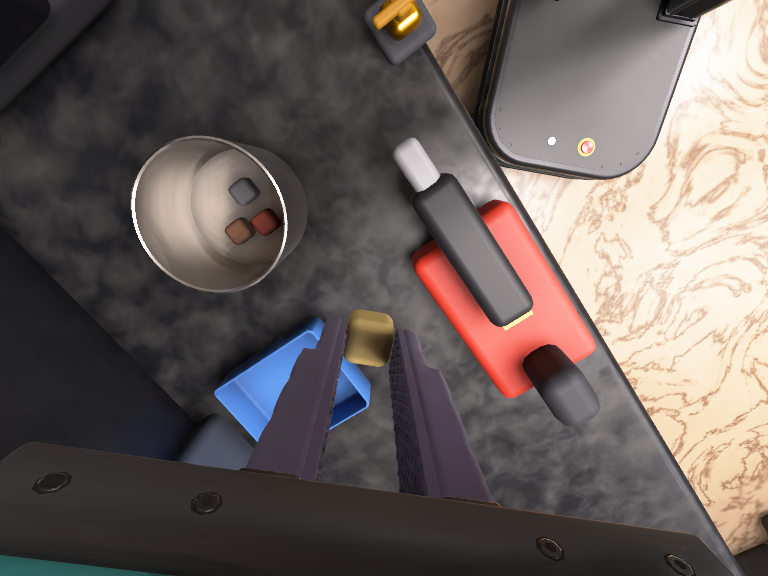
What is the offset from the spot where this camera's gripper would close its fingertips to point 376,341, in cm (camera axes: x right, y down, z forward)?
(0.4, -0.2, -0.2)

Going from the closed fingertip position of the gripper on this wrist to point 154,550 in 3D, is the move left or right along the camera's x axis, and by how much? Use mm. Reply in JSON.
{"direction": "left", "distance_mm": 24}

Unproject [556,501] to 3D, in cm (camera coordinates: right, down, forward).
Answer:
(26.8, 33.2, 60.3)

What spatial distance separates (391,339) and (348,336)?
0.023m

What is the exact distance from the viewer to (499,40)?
1.071 meters

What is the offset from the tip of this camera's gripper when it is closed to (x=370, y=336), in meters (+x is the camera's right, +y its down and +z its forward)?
(0.001, -0.005, -0.002)

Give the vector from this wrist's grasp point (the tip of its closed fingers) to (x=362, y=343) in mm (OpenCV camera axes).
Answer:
(-3, -1, -2)

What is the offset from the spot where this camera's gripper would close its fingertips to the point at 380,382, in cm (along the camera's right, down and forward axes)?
(0.3, 10.2, 34.0)

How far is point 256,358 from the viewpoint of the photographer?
1.666ft

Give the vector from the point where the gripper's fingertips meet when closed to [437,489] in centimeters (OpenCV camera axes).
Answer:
(2.1, 1.7, -11.4)

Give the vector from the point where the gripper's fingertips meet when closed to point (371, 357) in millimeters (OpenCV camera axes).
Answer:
(1, 6, 1)

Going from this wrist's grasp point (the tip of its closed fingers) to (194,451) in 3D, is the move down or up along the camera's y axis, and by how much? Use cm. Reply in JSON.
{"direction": "down", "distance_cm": 17.7}

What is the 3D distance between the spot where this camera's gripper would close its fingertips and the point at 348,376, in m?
0.296

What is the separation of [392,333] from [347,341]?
0.96 inches

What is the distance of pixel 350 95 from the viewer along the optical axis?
0.438m

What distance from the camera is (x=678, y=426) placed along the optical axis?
1639 mm

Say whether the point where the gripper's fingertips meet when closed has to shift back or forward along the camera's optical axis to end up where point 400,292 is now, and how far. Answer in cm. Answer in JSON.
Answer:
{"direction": "forward", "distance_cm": 30.0}

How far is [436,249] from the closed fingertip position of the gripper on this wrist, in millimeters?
247

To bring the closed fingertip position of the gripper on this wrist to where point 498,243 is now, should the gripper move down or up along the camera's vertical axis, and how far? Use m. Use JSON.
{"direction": "up", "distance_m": 0.079}

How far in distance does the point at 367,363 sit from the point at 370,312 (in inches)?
1.13
